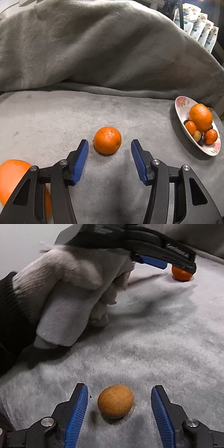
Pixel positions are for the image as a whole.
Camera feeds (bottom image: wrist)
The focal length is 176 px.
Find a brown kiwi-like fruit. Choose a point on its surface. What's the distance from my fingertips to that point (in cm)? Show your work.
Where the fingertips would meet: pixel (118, 392), depth ~ 12.9 cm
Brown kiwi-like fruit: pixel (115, 401), depth ~ 12.3 cm
Forward = object depth - fingertip depth = 12.3 - 12.9 = -0.6 cm
Right of the fingertips ~ -0.2 cm
Down from the fingertips ~ 0.5 cm
Total distance = sqrt(forward**2 + right**2 + down**2) = sqrt((-0.6)**2 + (-0.2)**2 + 0.5**2) = 0.8 cm
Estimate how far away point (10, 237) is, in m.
0.290
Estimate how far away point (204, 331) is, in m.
0.179
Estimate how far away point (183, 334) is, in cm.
18.2
